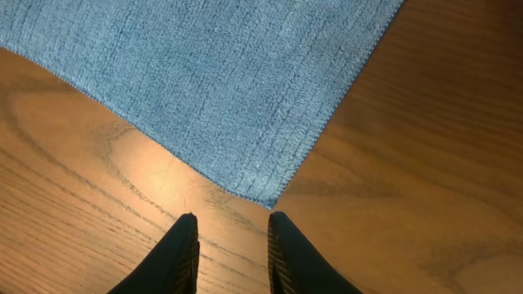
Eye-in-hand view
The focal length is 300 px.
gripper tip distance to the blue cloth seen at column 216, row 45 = 133 mm
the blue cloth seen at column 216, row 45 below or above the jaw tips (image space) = above
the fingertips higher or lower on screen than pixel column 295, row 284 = higher
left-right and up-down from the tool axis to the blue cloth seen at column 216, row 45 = left 9 mm, up 36 mm
